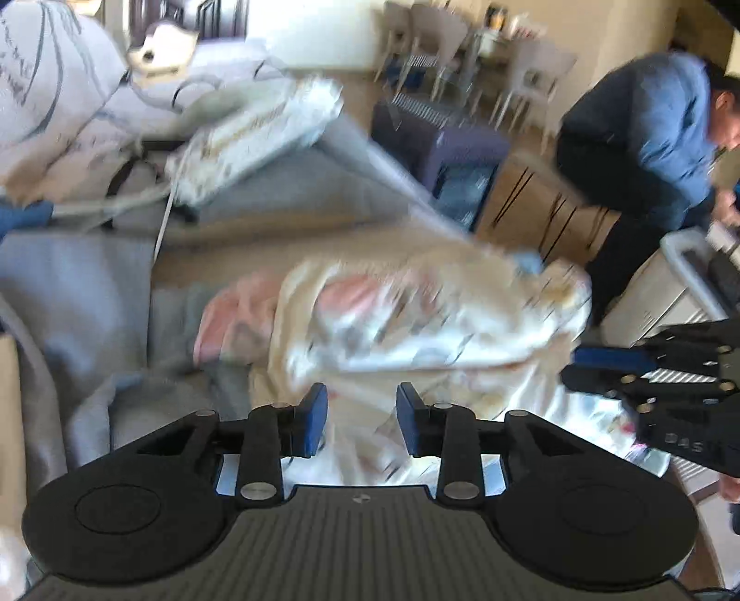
### Distance of the dark heater at (444, 153) relative to the cream printed garment at (416, 319)? Round it. Tell me briefly.
Best guess: 22 inches.

### Identify whichever of the grey sofa at (74, 287) and the spot at (584, 217) lies farther from the camera. Tell me briefly.
That would be the spot at (584, 217).

### Measured from the camera, is the dark heater at (444, 153) farther than the spot at (305, 304)? Return a boolean.
true

### Which object lies further away from the lens, the cream printed garment at (416, 319) or the spot at (98, 150)? Tell me briefly.
That would be the spot at (98, 150).

### What's the depth to the spot at (416, 57)? Round it. Tell me briefly.
I'd say 81 inches.

### Work out how far the grey sofa at (74, 287) is from the spot at (570, 138). Round it. Tell me briefly.
Around 47 inches, point to point.

### i need the depth for the spot at (570, 138)
Round it. Tell me briefly.
About 33 inches from the camera.

### How far away from the viewer does the spot at (270, 334) sit? Round it. Tell me briefly.
Estimated at 7 inches.

